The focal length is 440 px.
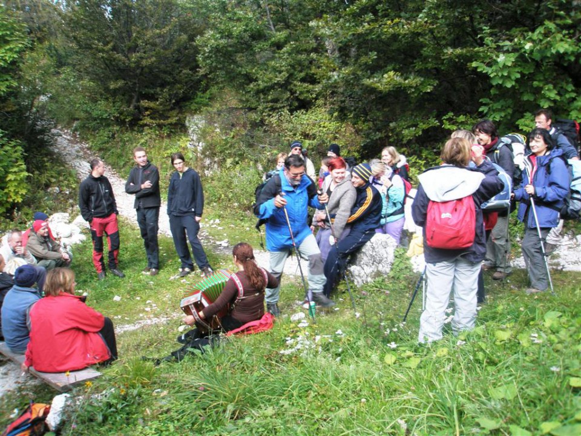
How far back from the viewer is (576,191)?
545 cm

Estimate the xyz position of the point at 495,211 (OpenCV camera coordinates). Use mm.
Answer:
(2511, -78, 5340)

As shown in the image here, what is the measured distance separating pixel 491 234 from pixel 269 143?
326 inches

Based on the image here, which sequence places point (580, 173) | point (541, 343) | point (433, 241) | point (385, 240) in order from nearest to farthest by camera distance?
point (541, 343) → point (433, 241) → point (580, 173) → point (385, 240)

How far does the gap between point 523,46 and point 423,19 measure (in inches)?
84.9

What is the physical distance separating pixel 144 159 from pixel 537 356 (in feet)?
24.2

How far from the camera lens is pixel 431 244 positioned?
3854 mm

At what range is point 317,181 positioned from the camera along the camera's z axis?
1144 centimetres

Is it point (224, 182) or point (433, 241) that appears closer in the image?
point (433, 241)

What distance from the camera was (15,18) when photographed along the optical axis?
11.8m

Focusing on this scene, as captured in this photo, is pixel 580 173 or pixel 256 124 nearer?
pixel 580 173

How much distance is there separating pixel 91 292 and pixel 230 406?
548 cm

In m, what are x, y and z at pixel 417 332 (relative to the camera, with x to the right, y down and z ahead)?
(1.20, 1.08, 4.09)

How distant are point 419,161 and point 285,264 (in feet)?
13.0

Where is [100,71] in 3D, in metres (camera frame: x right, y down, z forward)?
(-7.35, -5.67, 16.83)

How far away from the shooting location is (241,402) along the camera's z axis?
3.40 m

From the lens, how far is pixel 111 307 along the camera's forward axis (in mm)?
7348

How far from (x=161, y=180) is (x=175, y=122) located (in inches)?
137

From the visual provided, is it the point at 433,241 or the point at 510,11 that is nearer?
the point at 433,241

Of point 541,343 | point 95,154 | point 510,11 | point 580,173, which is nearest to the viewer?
point 541,343

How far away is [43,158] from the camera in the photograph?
13477 mm

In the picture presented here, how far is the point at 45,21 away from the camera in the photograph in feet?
72.1

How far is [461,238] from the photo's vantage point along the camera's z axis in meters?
3.70
